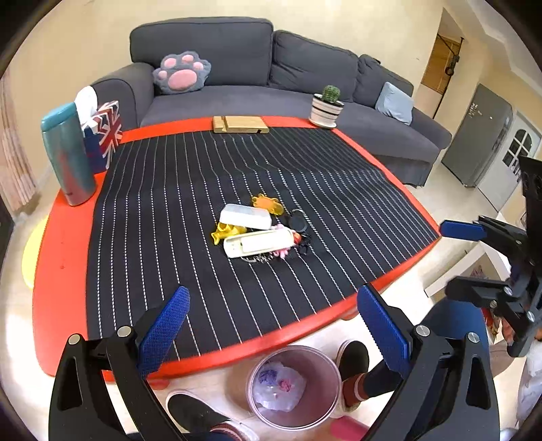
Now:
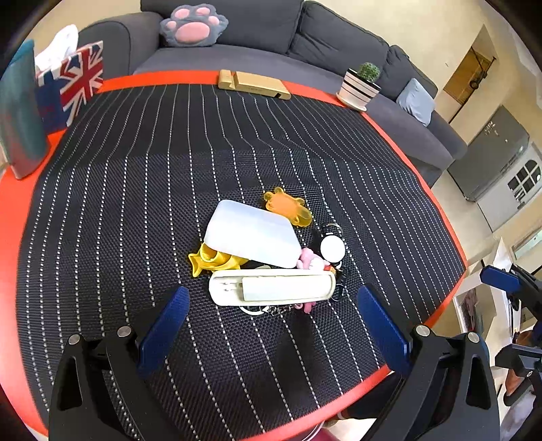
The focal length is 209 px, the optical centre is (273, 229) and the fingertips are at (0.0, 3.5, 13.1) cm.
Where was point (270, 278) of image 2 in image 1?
[256, 236]
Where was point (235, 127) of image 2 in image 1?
[230, 160]
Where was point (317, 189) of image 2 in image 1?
[288, 192]
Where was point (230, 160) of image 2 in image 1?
[230, 182]
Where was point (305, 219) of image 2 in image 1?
[279, 209]
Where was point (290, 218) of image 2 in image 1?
[268, 209]
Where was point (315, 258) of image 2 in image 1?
[284, 227]
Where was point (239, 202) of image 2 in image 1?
[237, 204]
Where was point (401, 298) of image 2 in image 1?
[360, 255]
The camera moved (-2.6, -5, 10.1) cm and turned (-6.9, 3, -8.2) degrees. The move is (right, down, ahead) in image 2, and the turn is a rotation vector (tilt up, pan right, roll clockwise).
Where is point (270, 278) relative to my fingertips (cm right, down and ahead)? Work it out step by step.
Same point in image 1: (256, 236)
Lens distortion: small
Without the rotation = (256, 236) rotated by (6.9, -3, 8.2) degrees = (246, 208)
Parallax in y = 208 - 278 = -70 px
Pixels from centre = 208 - 229 = -21 px
Depth = (focal length * move down - pixels from centre * move ahead) / parallax = (209 * (-5) - (-21) * 10.1) / (-70) = (-1045 - (-212.1)) / (-70) = -832.9 / (-70) = 11.9 cm
Right of the camera = (x - centre x) * depth / focal length = (270 - 273) * 11.9 / 209 = -0.2 cm
Down from the camera = (y - centre y) * depth / focal length = (278 - 229) * 11.9 / 209 = 2.8 cm
Offset = (right, down, depth) - fingertips = (-0.2, 2.8, 11.9) - (0.0, 3.5, 13.1) = (-0.2, -0.7, -1.2) cm
Would closing now pinch that exact spot? yes
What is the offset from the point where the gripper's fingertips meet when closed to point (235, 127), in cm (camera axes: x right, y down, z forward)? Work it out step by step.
Same point in image 1: (230, 160)
Lens distortion: too large to triangulate
Depth by eye: about 22.5 cm
Right of the camera: about -4.5 cm
Down from the camera: about -12.3 cm
Offset = (right, down, depth) - fingertips = (-4.5, -12.3, 22.5) - (0.0, 3.5, 13.1) = (-4.5, -15.8, 9.4) cm
Would closing now pinch that exact spot? no
